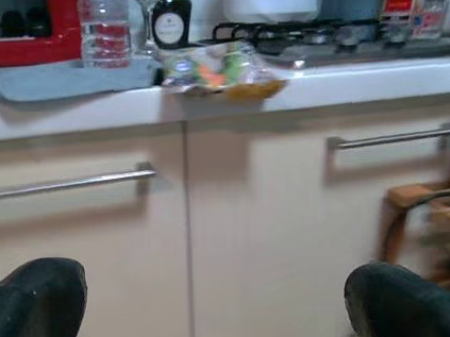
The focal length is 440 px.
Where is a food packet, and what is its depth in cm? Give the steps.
Pixel: (228, 68)
Edges: (164, 70), (269, 70)
Size in pixels = 269 − 164 = 105 px
Actual size ≈ 10.5 cm
Depth = focal length × actual size ÷ size in pixels = 440 × 10.5 ÷ 105 = 44.0 cm
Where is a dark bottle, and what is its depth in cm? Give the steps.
Pixel: (171, 17)
Edges: (152, 10), (190, 15)
Size in pixels = √((190 − 152)² + (15 − 10)²) = 38 px
Actual size ≈ 7.4 cm
Depth = focal length × actual size ÷ size in pixels = 440 × 7.4 ÷ 38 = 85.7 cm
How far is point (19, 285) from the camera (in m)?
0.08
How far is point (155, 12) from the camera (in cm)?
82.0
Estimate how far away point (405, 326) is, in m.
0.08
